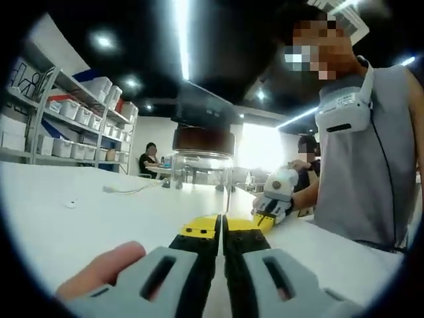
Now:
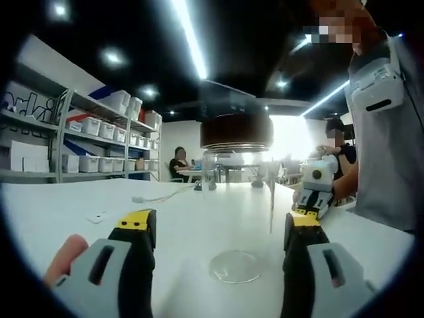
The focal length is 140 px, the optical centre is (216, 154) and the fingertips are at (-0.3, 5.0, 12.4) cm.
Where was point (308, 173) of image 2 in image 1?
[269, 183]
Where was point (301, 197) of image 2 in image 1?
[261, 204]
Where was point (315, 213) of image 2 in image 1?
[271, 219]
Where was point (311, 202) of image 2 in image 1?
[269, 209]
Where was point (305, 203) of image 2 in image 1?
[263, 209]
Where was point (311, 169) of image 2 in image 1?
[272, 180]
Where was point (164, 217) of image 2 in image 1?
[130, 210]
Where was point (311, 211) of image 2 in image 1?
[268, 216]
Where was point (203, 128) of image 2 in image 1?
[177, 131]
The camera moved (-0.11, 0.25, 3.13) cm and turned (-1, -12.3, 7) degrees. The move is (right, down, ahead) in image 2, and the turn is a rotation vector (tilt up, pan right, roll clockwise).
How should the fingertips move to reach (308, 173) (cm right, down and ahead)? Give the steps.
In image 1: (269, 183)
Lens distortion: too large to triangulate
Depth by eye ≈ 27.1 cm
Right of the camera ≈ 21.3 cm
Down from the camera ≈ 4.3 cm
From the fingertips = (right, down, depth) − fingertips = (21.3, 4.3, 27.1) − (-0.3, 5.0, 12.4) = (21.6, -0.7, 14.7) cm
Would closing now pinch that exact spot? no
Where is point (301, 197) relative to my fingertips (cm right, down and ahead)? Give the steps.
In image 1: (261, 204)
Lens distortion: too large to triangulate
Depth by eye ≈ 26.8 cm
Right of the camera ≈ 19.7 cm
Down from the camera ≈ 9.9 cm
From the fingertips = (right, down, depth) − fingertips = (19.7, 9.9, 26.8) − (-0.3, 5.0, 12.4) = (20.0, 4.9, 14.4) cm
Would closing now pinch that exact spot? no
